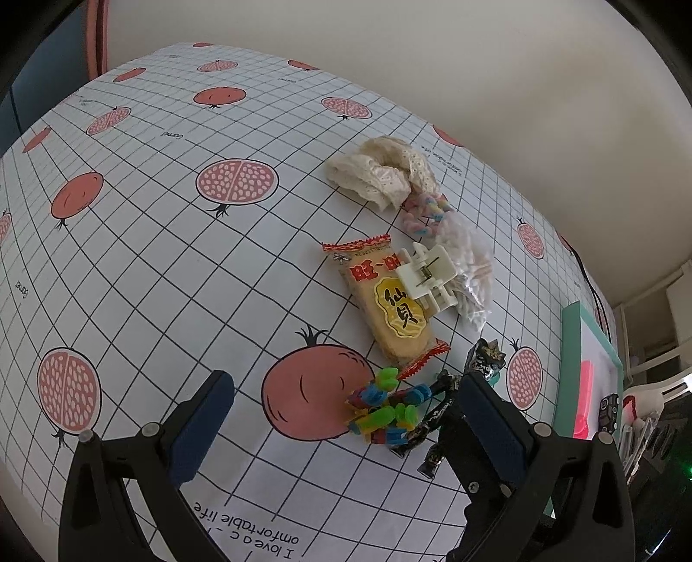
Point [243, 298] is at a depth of 16.0 centimeters.
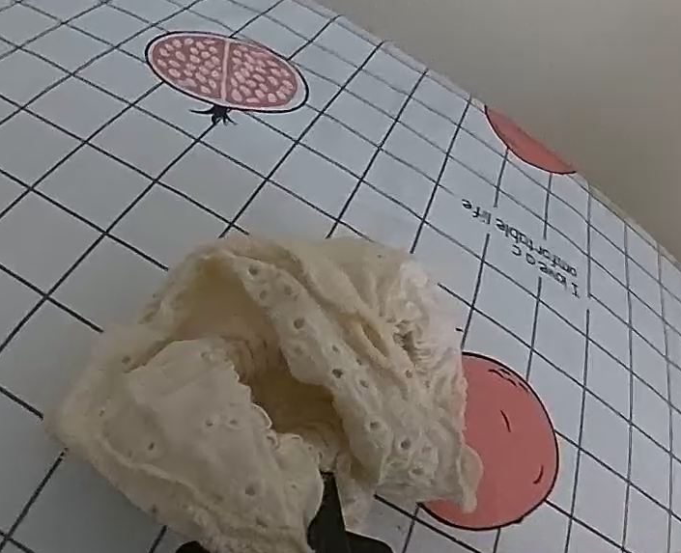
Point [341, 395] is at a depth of 11.4 centimeters.
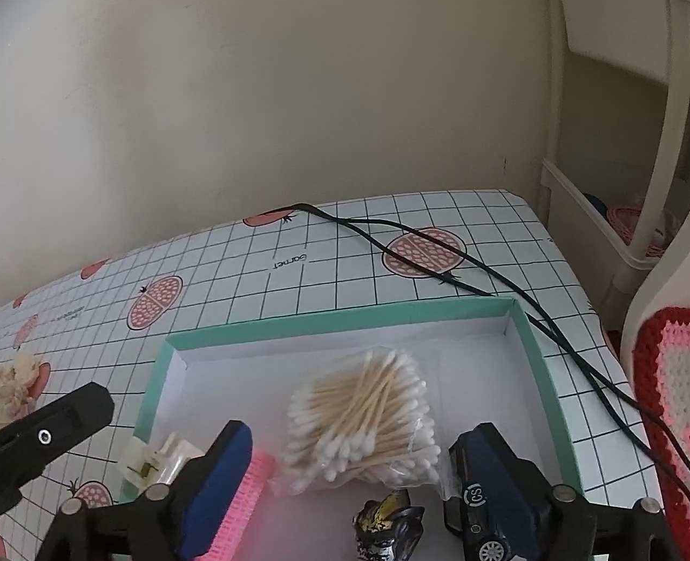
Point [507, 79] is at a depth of 30.9 centimeters.
